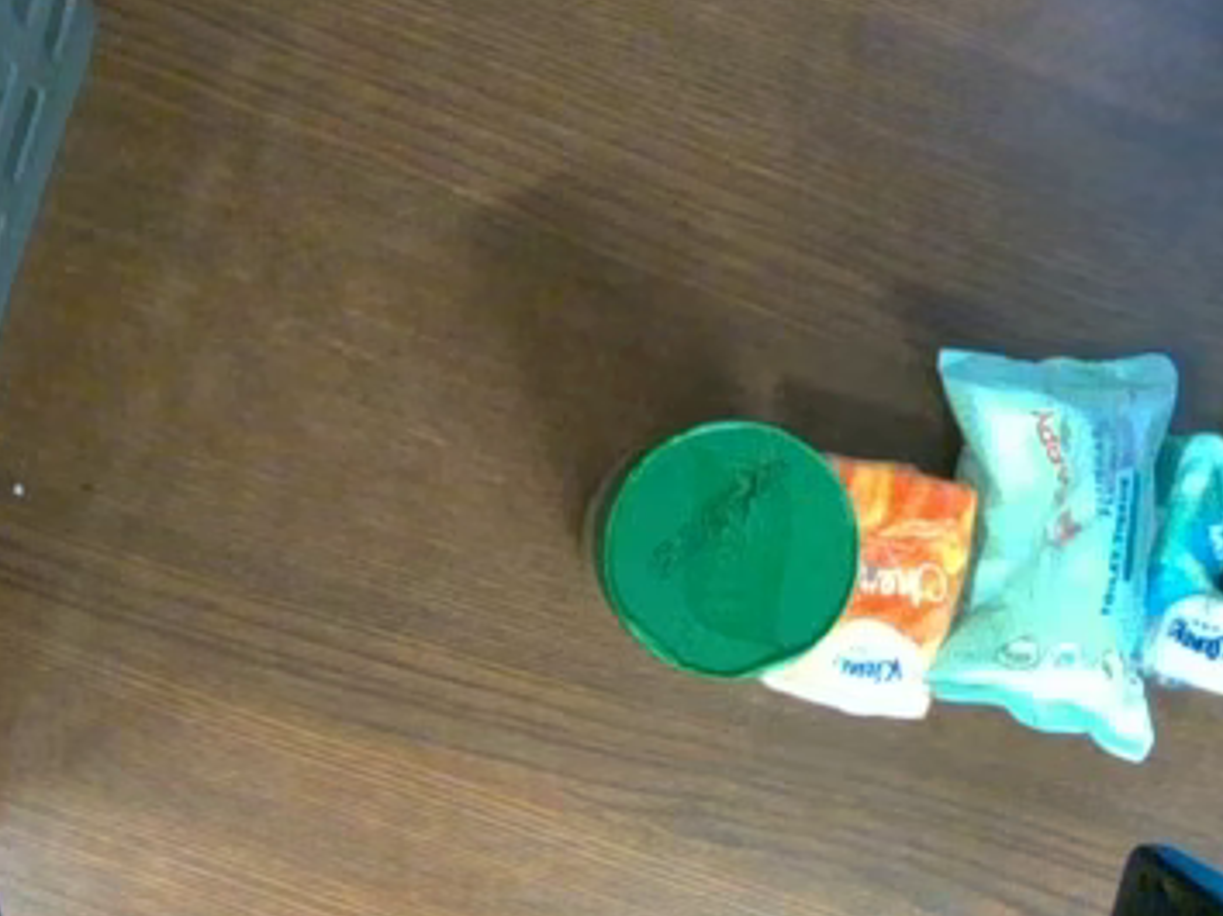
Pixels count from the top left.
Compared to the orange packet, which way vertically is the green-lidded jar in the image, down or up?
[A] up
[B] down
A
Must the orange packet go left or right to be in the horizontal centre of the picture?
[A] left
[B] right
A
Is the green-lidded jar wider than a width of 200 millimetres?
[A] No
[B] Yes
A
